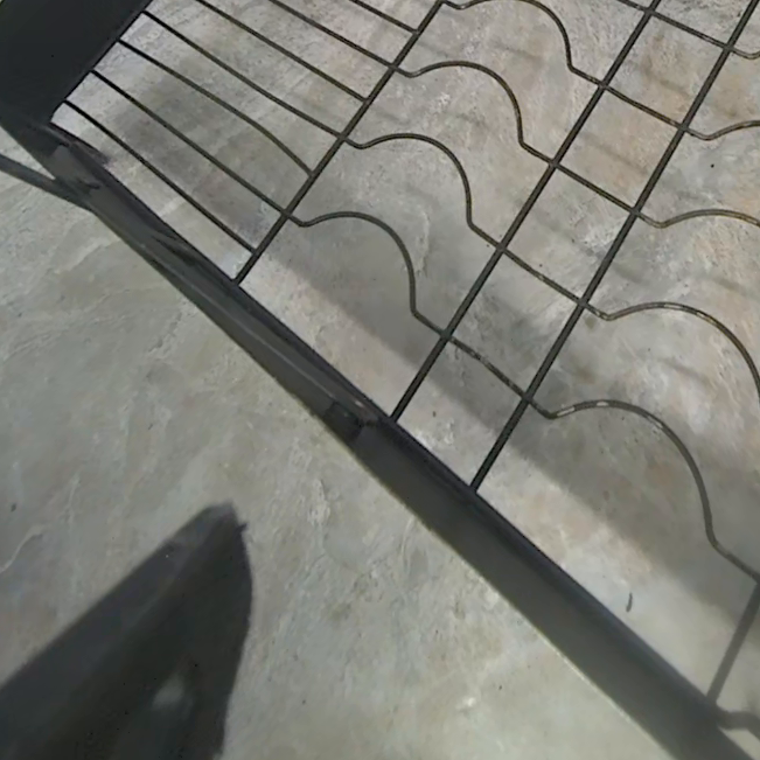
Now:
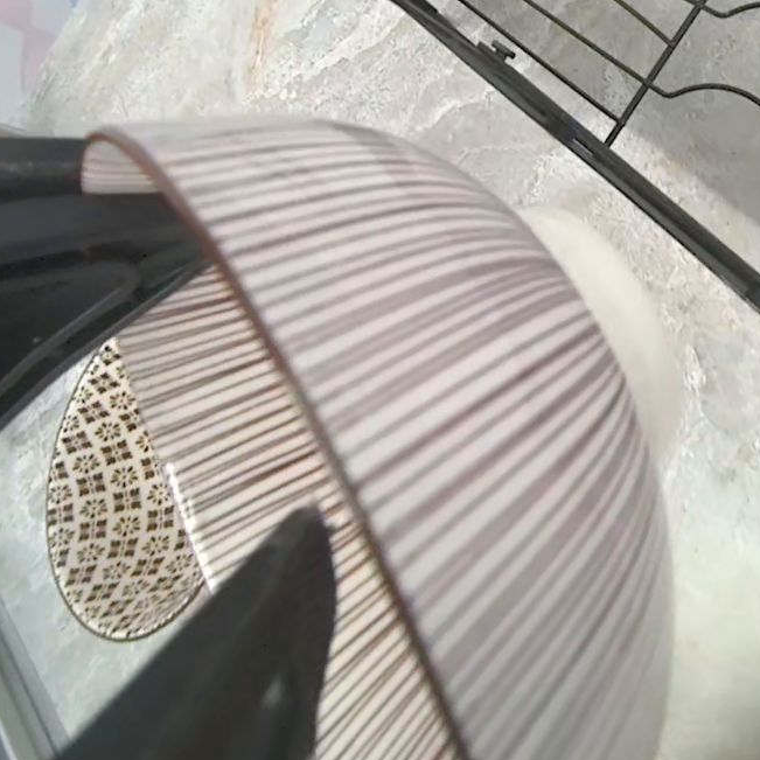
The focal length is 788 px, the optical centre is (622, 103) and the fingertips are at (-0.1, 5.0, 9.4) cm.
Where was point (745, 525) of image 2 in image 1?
[354, 663]
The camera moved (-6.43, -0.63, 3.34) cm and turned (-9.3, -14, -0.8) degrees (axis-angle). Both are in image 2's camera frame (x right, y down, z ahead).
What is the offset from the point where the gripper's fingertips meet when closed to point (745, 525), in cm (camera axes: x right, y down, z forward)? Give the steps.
In image 1: (354, 663)
Lens distortion: small
With the camera's turn undone = (354, 663) rotated by (9.3, 14, 0.8) degrees = (565, 466)
Parallax in x = 565 − 745 = -180 px
Pixels from centre = 565 − 622 = -57 px
Depth = (focal length × move right − pixels from centre × move ahead) ÷ parallax = (788 × (-6.43) − (-57) × 3.34) ÷ (-180) = (-5066.84 − (-190.38)) ÷ (-180) = -4876.46 ÷ (-180) = 27.1 cm
Right of the camera ≈ 4.3 cm
Down from the camera ≈ 13.7 cm
From the fingertips = (right, down, depth) − fingertips = (4.3, 13.7, 27.1) − (-0.1, 5.0, 9.4) = (4.4, 8.7, 17.7) cm
Is that point where the fingertips would close? no
